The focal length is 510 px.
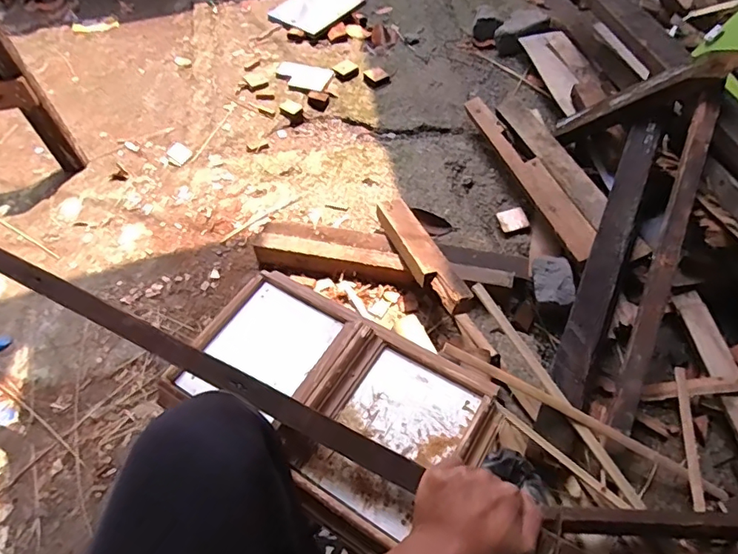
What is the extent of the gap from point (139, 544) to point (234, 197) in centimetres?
97.1

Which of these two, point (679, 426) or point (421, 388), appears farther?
point (679, 426)

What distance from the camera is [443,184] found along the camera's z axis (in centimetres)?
122.6

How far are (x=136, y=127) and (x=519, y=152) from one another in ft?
3.545

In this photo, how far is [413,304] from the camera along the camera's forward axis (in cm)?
101.6

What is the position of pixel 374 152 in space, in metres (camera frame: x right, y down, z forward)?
(0.015, -0.325, 1.323)

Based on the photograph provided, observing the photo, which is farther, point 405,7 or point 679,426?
point 405,7

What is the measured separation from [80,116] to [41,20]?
79.0 centimetres

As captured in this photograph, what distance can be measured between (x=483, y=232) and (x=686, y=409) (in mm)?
510

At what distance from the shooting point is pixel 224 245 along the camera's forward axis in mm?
1137

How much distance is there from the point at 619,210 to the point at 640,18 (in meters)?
0.460

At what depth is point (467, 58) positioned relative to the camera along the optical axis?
5.094 feet

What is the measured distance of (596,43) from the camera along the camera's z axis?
1305 millimetres

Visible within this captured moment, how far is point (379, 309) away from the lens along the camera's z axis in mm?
1011

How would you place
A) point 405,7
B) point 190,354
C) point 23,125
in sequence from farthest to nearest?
point 405,7, point 23,125, point 190,354

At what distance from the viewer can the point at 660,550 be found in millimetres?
729

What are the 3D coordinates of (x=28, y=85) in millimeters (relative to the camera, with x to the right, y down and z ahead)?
(-789, -444, 1172)

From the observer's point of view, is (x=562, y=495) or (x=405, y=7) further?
(x=405, y=7)

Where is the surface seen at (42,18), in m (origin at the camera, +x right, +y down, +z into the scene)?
(-1.281, -1.016, 1.983)

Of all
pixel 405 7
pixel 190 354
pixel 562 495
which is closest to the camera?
pixel 190 354

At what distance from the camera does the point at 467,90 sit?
1451 mm

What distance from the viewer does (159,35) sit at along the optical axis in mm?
1800

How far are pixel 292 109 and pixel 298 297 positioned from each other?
0.955 m
